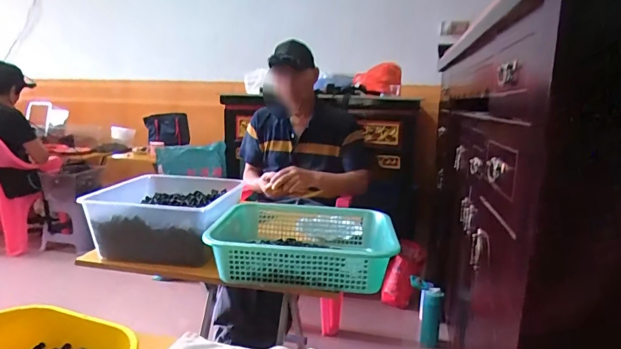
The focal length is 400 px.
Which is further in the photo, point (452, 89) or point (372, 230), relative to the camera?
point (452, 89)

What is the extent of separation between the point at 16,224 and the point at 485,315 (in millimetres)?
2420

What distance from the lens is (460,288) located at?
1.450 m

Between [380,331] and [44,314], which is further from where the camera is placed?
[380,331]

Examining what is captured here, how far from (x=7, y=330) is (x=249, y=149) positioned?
1.193m

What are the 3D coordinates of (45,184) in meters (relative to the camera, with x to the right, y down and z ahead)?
(-1.410, 0.056, 2.113)

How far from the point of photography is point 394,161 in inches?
79.07

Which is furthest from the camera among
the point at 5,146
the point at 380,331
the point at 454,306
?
the point at 5,146

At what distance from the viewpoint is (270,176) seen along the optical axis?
4.489ft

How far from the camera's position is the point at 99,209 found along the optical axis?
84.4 cm

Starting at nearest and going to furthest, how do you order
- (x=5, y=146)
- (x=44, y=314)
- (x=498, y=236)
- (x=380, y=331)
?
(x=44, y=314) → (x=498, y=236) → (x=380, y=331) → (x=5, y=146)

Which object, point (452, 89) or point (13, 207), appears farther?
point (13, 207)

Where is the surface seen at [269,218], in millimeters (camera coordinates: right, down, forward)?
(-106, 113, 1018)

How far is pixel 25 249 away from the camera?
2.249 metres

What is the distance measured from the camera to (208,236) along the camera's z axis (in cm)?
77.4

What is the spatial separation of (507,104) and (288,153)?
1.031 m

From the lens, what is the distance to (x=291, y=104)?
1.745 meters

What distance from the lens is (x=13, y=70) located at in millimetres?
1979

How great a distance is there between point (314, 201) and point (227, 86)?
1.165 metres

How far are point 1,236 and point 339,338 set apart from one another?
2.005 m

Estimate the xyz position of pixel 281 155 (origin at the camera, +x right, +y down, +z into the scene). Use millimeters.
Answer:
(-121, -80, 1646)

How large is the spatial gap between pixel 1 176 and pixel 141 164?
0.676 m

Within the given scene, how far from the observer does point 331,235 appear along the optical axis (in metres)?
1.031
